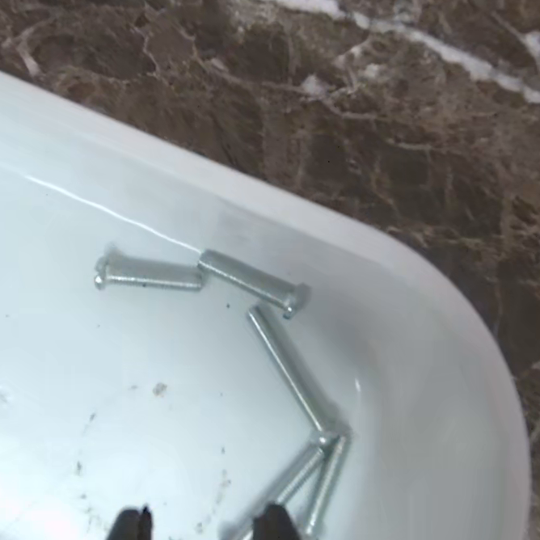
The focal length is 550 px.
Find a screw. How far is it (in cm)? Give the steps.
Location: (288, 295)
Edge pixels: (199, 265), (303, 304)
Size in pixels = √((303 − 199)² + (304 − 265)²) = 111 px
Real size ≈ 3.5 cm
Depth = focal length × real size ÷ size in pixels = 550 × 3.5 ÷ 111 = 17.3 cm
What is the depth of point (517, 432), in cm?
10.7
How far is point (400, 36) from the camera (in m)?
0.177
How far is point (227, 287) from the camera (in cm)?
17.3
